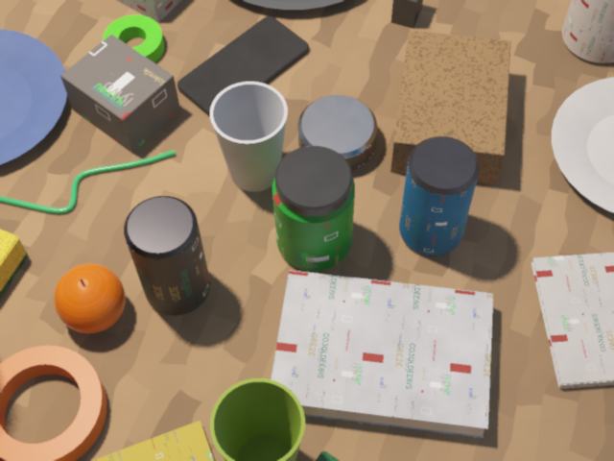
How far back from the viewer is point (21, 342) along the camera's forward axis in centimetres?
91.2

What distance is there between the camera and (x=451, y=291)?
90.4cm

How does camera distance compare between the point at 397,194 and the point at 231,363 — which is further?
the point at 397,194

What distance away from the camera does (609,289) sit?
3.025 ft

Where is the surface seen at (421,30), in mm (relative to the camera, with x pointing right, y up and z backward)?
(136, 236, -1111)

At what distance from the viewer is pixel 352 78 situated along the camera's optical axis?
1075mm

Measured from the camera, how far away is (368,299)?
0.901 metres

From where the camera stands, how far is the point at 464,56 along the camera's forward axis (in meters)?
1.018

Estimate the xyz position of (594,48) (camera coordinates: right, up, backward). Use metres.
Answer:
(0.323, 0.205, -1.057)

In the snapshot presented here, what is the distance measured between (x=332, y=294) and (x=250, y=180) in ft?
0.513

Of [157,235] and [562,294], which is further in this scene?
[562,294]

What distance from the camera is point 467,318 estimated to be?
89.0 cm

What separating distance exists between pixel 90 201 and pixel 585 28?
0.574 m

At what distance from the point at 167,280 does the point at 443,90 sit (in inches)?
14.20

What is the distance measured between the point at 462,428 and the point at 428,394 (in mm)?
43

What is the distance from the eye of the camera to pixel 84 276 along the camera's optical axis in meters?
0.879

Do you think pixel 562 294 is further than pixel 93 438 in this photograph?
Yes
